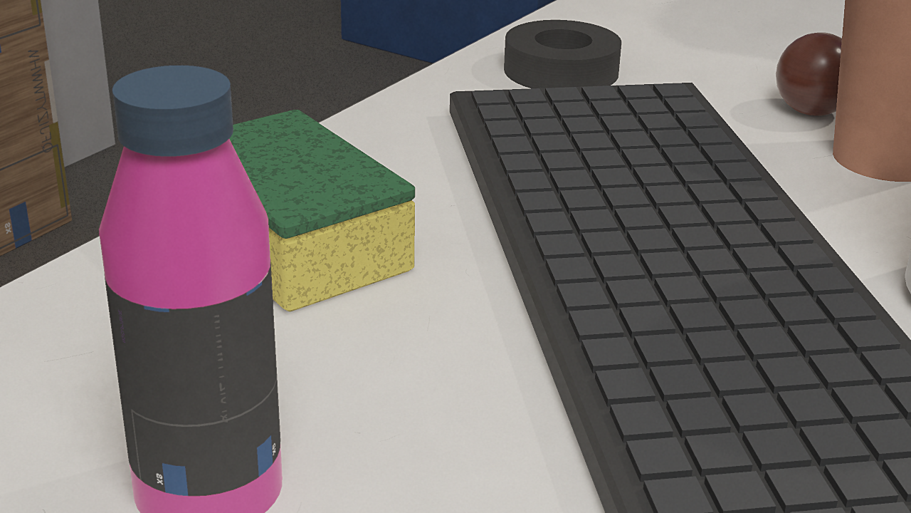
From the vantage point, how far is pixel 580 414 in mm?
409

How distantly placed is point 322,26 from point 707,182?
105.47 inches

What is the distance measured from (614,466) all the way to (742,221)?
17.2cm

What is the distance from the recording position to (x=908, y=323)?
485 millimetres

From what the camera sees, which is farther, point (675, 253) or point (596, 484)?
point (675, 253)

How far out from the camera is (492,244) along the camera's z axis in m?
0.53

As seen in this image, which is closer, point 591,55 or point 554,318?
point 554,318

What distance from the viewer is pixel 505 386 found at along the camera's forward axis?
44.3cm

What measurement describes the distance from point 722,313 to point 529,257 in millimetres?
79

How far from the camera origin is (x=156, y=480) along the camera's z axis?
0.37 meters

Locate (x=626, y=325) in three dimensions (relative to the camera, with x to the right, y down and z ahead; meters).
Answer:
(0.061, 0.025, 0.451)

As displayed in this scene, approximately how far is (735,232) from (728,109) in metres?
0.17

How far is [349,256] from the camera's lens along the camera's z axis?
48.5 centimetres

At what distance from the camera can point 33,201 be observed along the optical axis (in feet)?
7.00

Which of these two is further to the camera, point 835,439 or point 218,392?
point 835,439

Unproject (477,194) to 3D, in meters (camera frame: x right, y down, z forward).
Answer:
(0.010, -0.028, 0.572)

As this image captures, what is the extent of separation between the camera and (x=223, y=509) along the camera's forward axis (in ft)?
1.22
